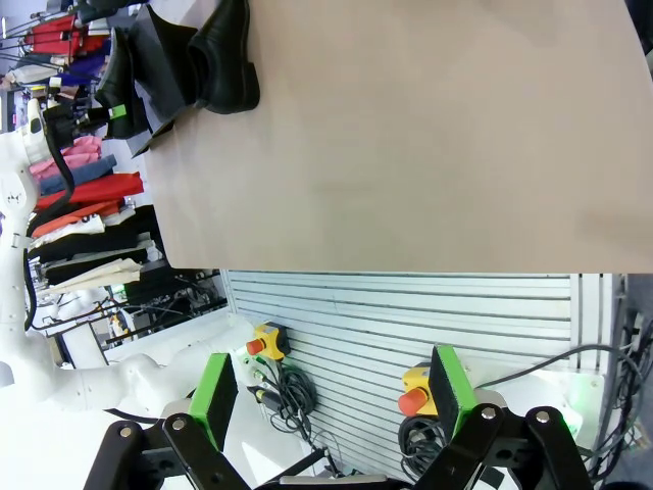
<question>Camera distance of point 541,178? (in cm)</question>
<answer>around 29.4cm</answer>
<question>What distance is point 138,264 from the camera at? (in cm)</question>
<answer>around 196.8cm</answer>
<question>What's the distance to point 446,35 from the camera position? (in cm)</question>
<answer>around 31.6cm</answer>
<question>Please tell me the depth of point 453,300 as seen from the camera. (in cm)</question>
<answer>around 55.7cm</answer>
<question>the camera and point 174,368 more than 55cm apart? True or false?</question>
<answer>true</answer>
<question>In this picture, how far from the camera is point 478,57? (in cm)</question>
<answer>around 30.1cm</answer>
<question>Point 541,178 from point 174,368, distance? (in cm)</question>
<answer>around 91.9cm</answer>
<question>What's the depth to point 316,403? (in cm)</question>
<answer>around 94.6cm</answer>
